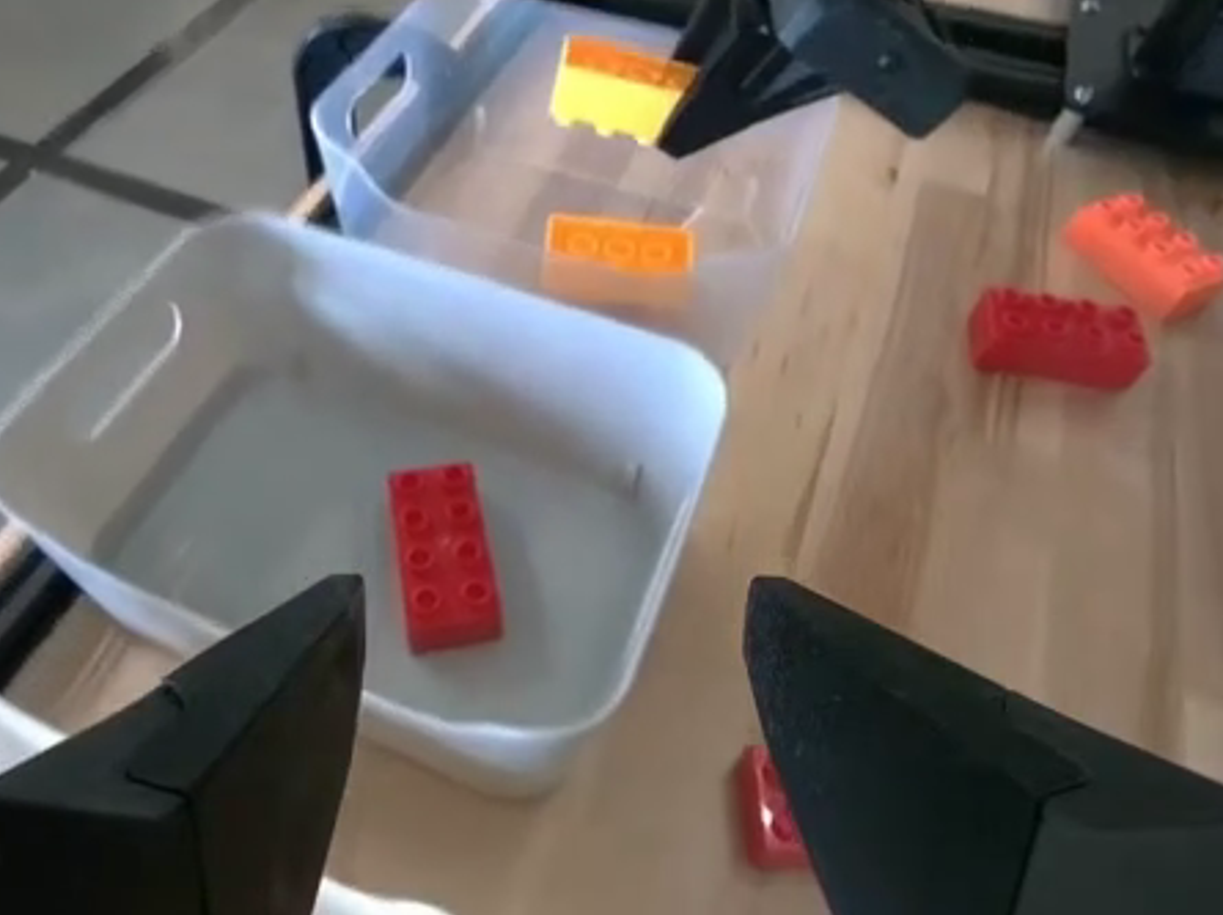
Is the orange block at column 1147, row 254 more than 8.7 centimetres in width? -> No.
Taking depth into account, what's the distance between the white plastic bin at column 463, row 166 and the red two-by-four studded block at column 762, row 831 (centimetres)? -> 34.0
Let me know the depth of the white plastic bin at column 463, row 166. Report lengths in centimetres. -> 45.5
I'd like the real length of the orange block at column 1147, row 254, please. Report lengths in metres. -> 0.065
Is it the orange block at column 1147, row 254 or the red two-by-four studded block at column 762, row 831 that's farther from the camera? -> orange block
